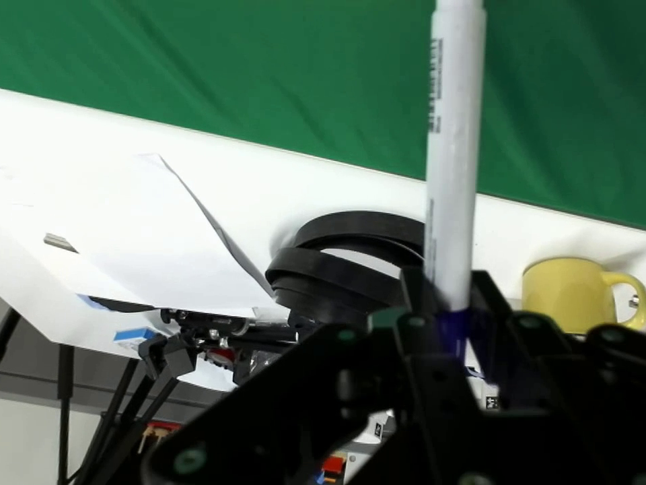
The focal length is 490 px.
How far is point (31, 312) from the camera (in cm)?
92.6
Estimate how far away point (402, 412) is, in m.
0.120
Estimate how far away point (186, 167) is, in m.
0.459
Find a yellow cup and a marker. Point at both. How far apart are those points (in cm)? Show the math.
Yellow cup: at (565, 296), depth ≈ 45.6 cm
Marker: at (453, 148), depth ≈ 13.7 cm
Offset in the image plane ≈ 18.1 cm
Depth offset = 45.6 - 13.7 = 31.9 cm
Distance = sqrt(offset in the image plane^2 + depth offset^2) = sqrt(18.1^2 + 31.9^2) = 36.7 cm
